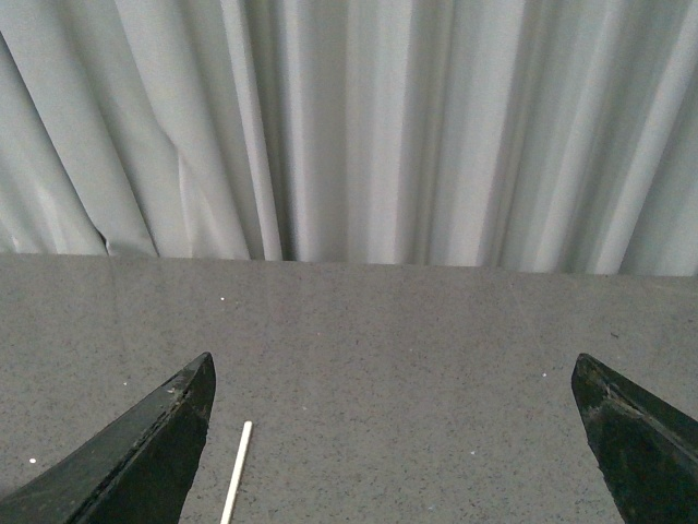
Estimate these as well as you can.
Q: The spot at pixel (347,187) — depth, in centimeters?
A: 69.7 cm
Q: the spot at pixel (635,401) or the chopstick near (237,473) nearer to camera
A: the spot at pixel (635,401)
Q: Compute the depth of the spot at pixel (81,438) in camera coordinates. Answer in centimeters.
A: 41.7 cm
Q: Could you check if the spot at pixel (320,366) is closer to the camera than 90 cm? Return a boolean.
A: true
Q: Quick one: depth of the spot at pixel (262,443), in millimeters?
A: 413 mm
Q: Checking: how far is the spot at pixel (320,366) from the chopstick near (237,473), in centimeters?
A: 15.3 cm
